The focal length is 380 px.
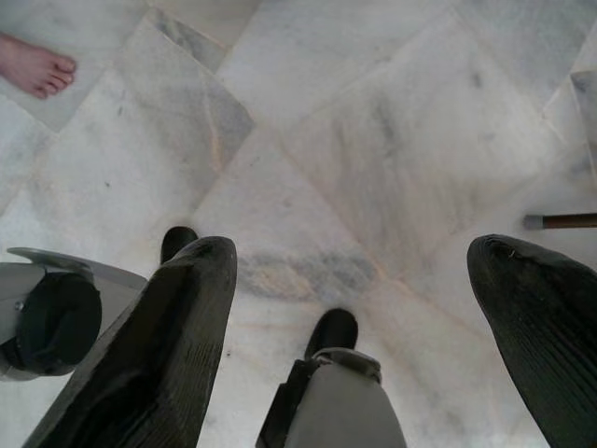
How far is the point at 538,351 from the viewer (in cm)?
7.3

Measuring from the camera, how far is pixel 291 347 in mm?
661

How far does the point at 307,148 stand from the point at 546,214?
1.412 ft

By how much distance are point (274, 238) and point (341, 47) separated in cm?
37.1

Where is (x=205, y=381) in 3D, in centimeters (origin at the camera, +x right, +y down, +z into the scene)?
(-1.9, 3.4, 7.9)

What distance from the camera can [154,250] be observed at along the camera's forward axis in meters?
0.693

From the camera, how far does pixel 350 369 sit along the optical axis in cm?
27.7

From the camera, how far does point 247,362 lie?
2.171 ft

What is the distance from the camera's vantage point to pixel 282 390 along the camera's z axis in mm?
261

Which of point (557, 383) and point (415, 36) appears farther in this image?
point (415, 36)

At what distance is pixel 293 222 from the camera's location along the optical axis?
0.676m

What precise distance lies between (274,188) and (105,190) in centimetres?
32.2

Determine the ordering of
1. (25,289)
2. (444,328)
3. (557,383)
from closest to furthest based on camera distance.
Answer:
(557,383), (25,289), (444,328)

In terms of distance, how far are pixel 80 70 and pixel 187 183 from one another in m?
0.319

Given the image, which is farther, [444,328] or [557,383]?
[444,328]

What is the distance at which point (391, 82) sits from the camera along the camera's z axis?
2.240 feet

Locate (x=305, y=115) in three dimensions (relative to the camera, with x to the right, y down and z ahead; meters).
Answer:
(0.015, -0.189, 0.690)

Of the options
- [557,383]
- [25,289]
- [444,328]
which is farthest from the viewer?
[444,328]

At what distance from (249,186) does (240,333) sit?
26.3 cm

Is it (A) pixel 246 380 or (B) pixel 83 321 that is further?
(A) pixel 246 380

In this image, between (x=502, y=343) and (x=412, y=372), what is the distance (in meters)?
0.629

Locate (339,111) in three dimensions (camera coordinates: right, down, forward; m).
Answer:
(0.076, -0.195, 0.686)

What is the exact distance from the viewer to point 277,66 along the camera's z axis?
27.57 inches
